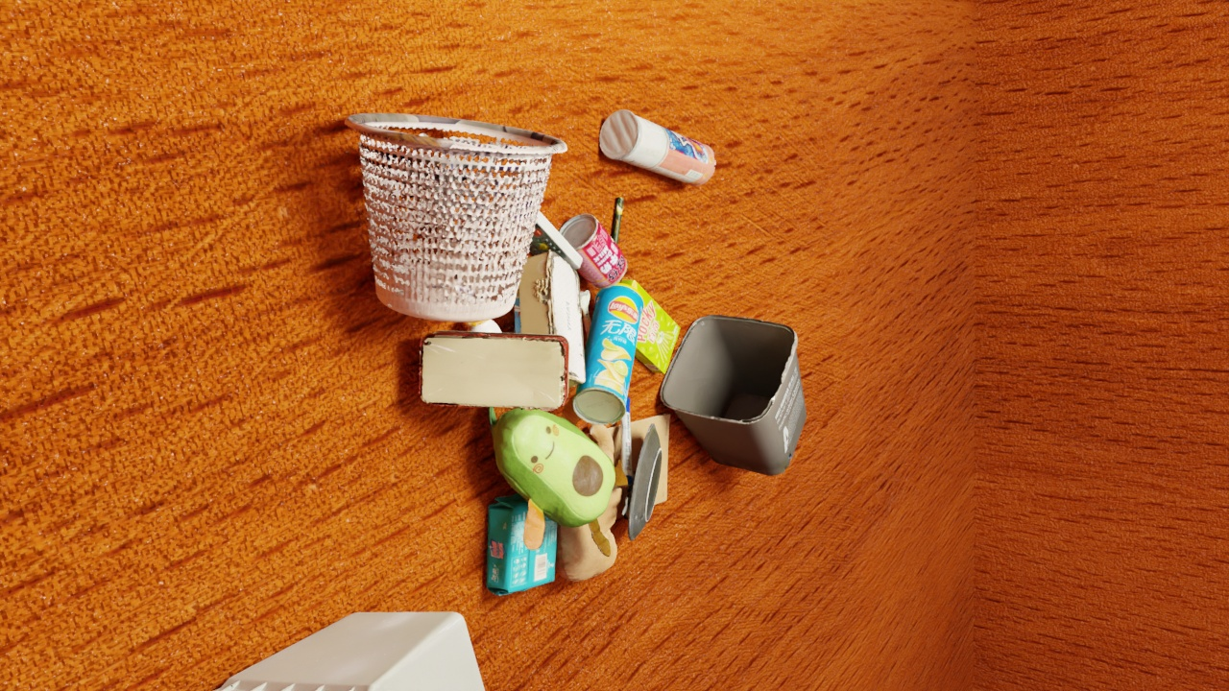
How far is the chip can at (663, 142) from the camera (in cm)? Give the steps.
Edge pixels: (600, 129), (715, 167)
True span across the view ≈ 18.2 cm
Apparent span = sqrt((715 - 600)^2 + (167 - 129)^2) = 121 px
Focal length ≈ 880 px
Distance from the camera = focal length * true span / apparent span = 880 * 18.2 / 121 = 132.4 cm
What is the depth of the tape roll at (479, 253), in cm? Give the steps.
Edge pixels: (492, 213), (492, 285)
True span across the view ≈ 9.0 cm
Apparent span = 285 - 213 = 72 px
Distance from the camera = focal length * true span / apparent span = 880 * 9.0 / 72 = 110.0 cm
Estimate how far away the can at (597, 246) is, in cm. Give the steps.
Edge pixels: (571, 217), (614, 284)
True span across the view ≈ 11.0 cm
Apparent span = sqrt((614 - 571)^2 + (284 - 217)^2) = 80 px
Distance from the camera = focal length * true span / apparent span = 880 * 11.0 / 80 = 121.0 cm
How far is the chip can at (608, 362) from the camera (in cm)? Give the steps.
Edge pixels: (617, 284), (596, 424)
True span across the view ≈ 19.3 cm
Apparent span = sqrt((617 - 596)^2 + (424 - 284)^2) = 142 px
Distance from the camera = focal length * true span / apparent span = 880 * 19.3 / 142 = 119.6 cm
